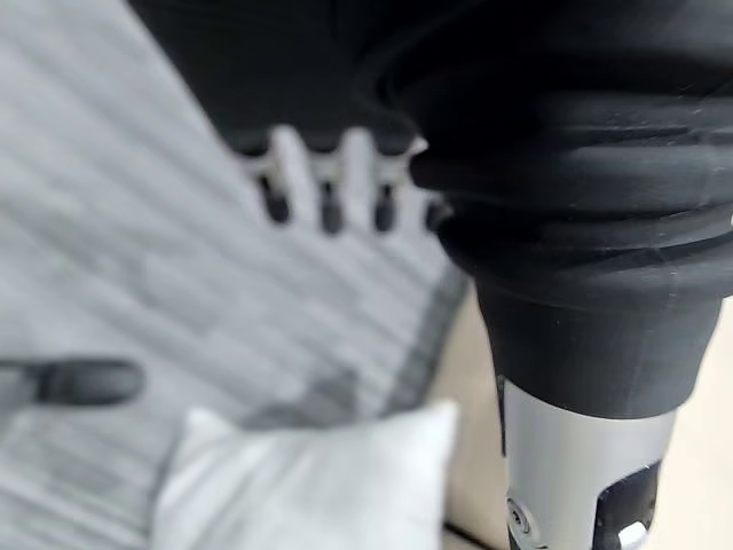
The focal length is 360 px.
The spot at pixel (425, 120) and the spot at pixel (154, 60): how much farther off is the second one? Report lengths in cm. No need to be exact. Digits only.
52

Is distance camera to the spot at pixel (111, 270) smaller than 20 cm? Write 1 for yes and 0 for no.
0

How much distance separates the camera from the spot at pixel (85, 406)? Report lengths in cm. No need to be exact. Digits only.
41

